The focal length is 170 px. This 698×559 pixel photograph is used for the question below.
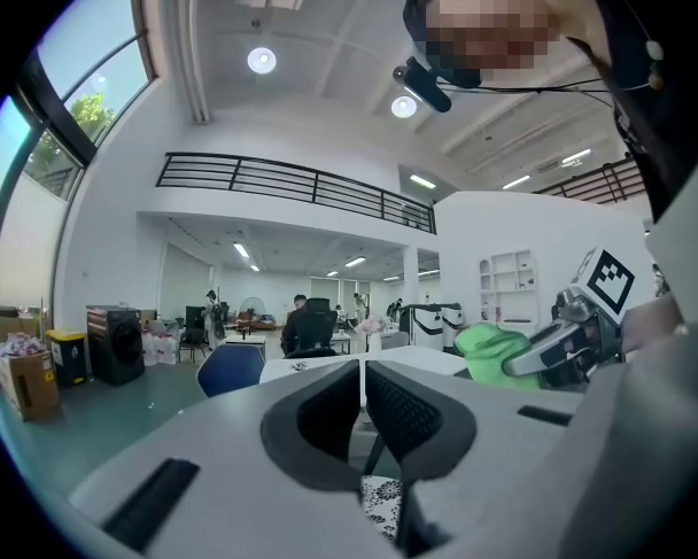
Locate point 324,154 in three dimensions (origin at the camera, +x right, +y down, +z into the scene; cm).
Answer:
(-55.1, -266.1, 318.4)

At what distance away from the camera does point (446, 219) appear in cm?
350.9

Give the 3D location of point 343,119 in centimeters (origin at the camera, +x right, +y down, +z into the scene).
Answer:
(-17.7, -393.4, 334.1)

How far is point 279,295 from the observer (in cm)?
644.9

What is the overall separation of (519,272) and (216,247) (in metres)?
6.855

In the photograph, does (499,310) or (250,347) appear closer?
(250,347)

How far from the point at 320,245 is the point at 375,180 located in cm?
199.2

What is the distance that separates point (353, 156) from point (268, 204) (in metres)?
2.314

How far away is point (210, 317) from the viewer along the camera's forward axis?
3.616m

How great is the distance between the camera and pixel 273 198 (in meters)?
2.560

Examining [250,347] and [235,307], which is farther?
[235,307]

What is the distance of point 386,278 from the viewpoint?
6.855m

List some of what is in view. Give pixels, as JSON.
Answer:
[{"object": "seat", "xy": [381, 506]}]

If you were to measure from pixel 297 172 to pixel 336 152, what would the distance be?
44.03 inches

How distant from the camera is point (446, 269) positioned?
3463 millimetres

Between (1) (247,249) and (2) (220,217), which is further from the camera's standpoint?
(1) (247,249)

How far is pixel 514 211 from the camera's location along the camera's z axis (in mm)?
2056

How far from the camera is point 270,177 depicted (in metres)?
2.724
